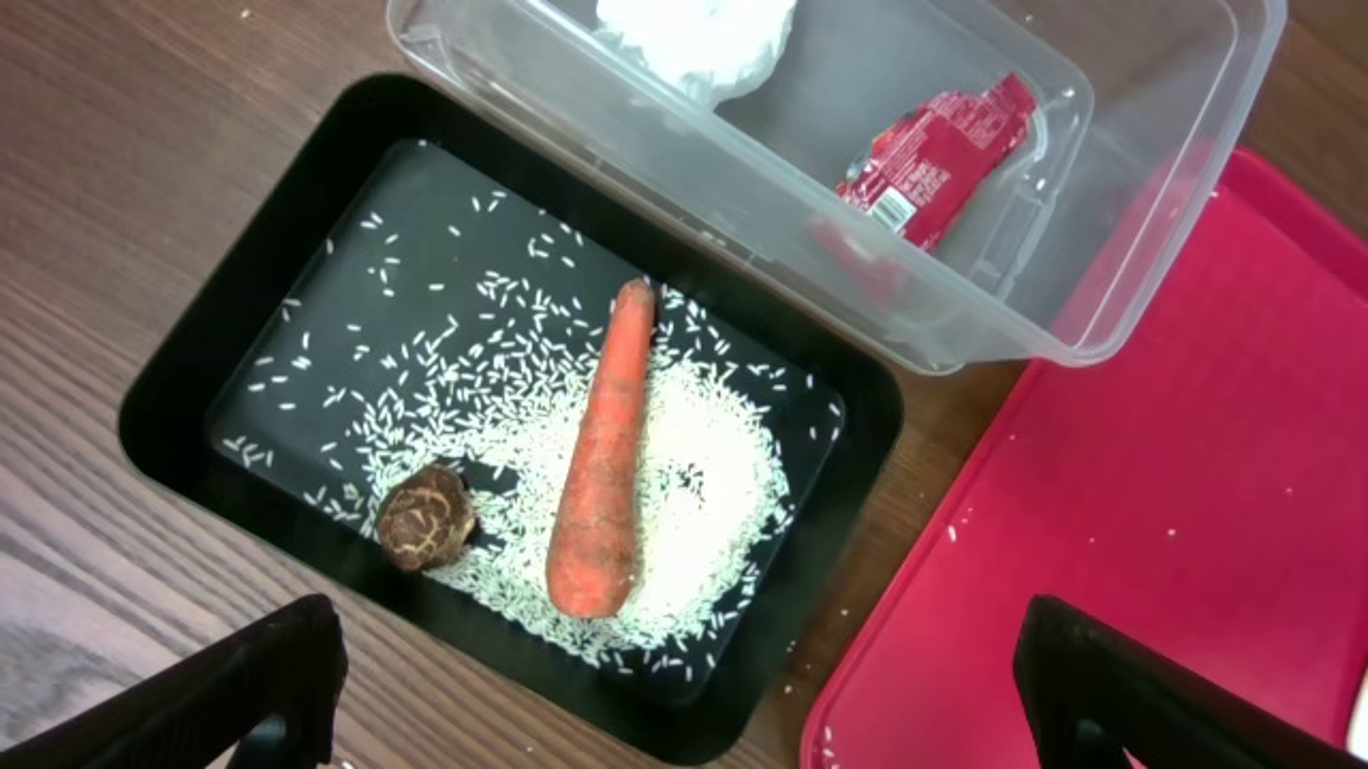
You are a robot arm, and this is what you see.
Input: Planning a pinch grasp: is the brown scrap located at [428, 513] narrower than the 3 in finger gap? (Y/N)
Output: Y
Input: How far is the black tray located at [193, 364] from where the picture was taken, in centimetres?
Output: About 26.9 cm from the camera.
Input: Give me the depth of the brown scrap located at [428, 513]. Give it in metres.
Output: That's 0.277 m.
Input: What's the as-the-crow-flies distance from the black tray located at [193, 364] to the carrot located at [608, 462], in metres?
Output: Roughly 0.167 m.
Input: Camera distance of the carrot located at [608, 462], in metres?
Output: The carrot located at [608, 462] sits about 0.288 m away.
